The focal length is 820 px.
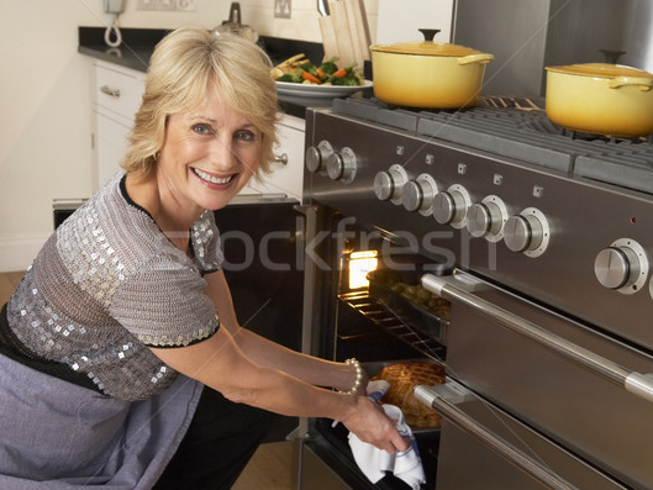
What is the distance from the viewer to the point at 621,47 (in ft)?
5.75

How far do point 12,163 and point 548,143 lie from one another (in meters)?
2.76

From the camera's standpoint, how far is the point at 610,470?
3.62ft

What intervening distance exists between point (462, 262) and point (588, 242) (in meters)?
0.27

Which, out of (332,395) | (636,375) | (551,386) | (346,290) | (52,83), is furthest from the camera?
(52,83)

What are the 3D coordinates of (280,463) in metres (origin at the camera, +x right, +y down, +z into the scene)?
(-0.12, 0.58, 2.20)

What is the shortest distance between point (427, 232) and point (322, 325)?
19.2 inches

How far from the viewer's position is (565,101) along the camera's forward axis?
1292 mm

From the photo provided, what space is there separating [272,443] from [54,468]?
3.15ft

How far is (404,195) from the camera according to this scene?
4.53 feet

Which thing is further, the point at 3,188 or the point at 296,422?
the point at 3,188

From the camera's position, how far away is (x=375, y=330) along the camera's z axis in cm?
175

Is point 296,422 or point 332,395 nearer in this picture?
point 332,395

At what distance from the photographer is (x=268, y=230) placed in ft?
5.98

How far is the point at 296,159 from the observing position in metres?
1.97

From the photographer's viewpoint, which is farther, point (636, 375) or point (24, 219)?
point (24, 219)

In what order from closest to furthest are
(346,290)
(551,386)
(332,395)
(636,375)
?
(636,375), (551,386), (332,395), (346,290)

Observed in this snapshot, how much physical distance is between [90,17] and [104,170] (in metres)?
0.64

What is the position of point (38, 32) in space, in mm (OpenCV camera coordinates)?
(-1168, -862, 3346)

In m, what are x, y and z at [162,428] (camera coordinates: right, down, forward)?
(-0.30, 0.34, 1.51)

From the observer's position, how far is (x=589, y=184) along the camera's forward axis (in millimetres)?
1072

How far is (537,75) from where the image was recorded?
73.0 inches

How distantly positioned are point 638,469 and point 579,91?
0.56m
